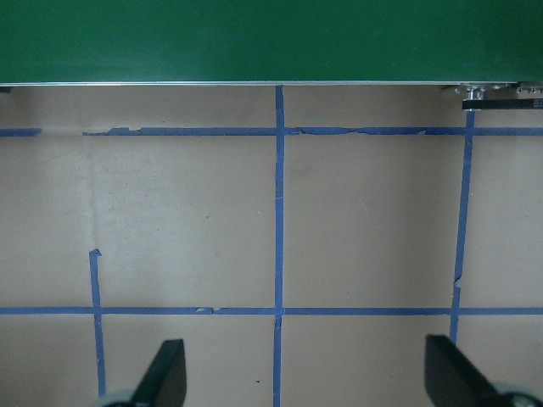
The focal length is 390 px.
What is the distance between the camera and the spot at (427, 319), in cm? No need to be exact. Leave out the unit. 54
hey which is further back, the spot at (52, 312) or the spot at (338, 53) spot at (52, 312)
i need the depth for the spot at (478, 56)
[cm] No need to be exact. Leave out the unit. 41
Please report the distance between the lens and the spot at (26, 52). [cm] No need to be exact. Leave out the unit. 42
distance from the spot at (357, 19) to the spot at (52, 312), in cm? No need to be exact. Leave out the unit. 53
is the spot at (357, 19) further away than 50 cm from cam nope
In this picture, how far from the camera is the spot at (31, 79), in cm? No need to be exact. Leave out the unit. 42
